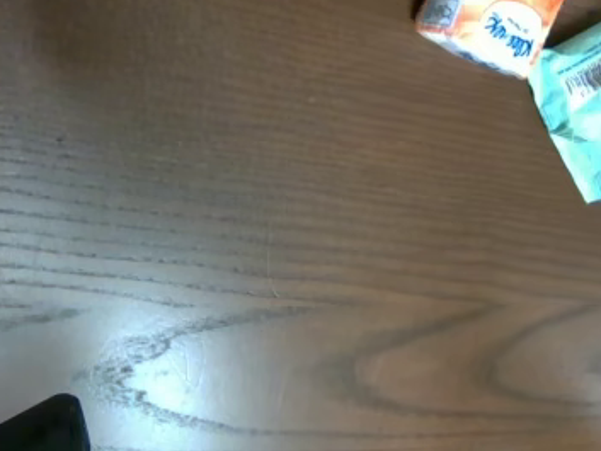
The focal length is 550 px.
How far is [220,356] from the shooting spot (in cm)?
26.5

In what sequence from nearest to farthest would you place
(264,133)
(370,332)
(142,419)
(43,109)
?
1. (43,109)
2. (264,133)
3. (142,419)
4. (370,332)

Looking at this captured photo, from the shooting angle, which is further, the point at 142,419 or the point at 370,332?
the point at 370,332

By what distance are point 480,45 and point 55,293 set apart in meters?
0.20

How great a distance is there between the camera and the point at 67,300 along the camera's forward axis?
23.4 centimetres

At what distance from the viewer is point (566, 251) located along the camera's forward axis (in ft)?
1.03

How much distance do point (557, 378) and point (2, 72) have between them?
1.139ft

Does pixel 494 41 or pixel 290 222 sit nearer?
pixel 494 41

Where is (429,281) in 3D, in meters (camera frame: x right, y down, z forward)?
(0.069, 0.030, 0.290)

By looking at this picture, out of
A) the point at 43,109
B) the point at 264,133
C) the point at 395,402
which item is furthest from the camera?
the point at 395,402

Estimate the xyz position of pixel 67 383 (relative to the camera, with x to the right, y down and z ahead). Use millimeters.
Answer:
(-100, 68, 246)

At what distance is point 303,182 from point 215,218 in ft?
0.14

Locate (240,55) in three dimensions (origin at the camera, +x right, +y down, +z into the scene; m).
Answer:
(-0.023, -0.068, 0.224)

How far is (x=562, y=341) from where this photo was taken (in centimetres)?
33.9

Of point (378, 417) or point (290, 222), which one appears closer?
point (290, 222)

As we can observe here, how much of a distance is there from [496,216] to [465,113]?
6.2cm

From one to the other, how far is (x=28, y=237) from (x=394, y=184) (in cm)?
15.8

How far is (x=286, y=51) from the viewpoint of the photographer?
9.01 inches

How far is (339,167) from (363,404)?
136 millimetres

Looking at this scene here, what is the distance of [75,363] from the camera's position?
0.800 feet

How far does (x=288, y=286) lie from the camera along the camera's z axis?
0.26 m

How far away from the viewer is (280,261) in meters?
0.26

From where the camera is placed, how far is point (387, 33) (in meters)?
0.24
